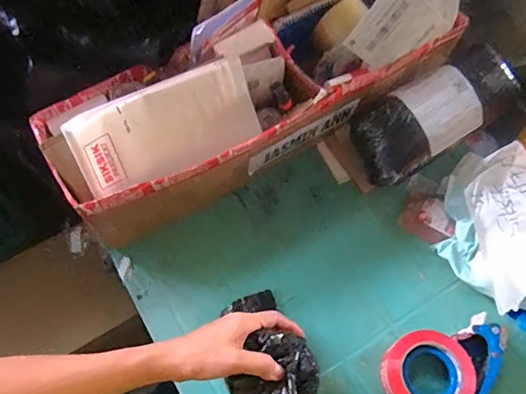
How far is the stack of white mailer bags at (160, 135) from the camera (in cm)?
55.4
